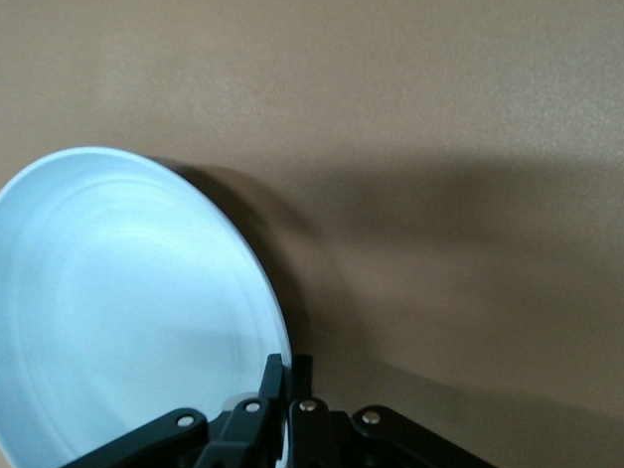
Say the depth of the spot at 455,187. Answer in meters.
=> It's roughly 0.138 meters from the lens.
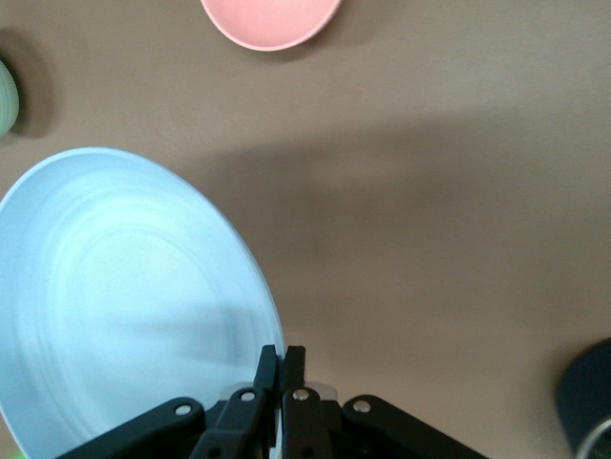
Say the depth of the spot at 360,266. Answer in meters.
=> It's roughly 0.400 meters from the lens.
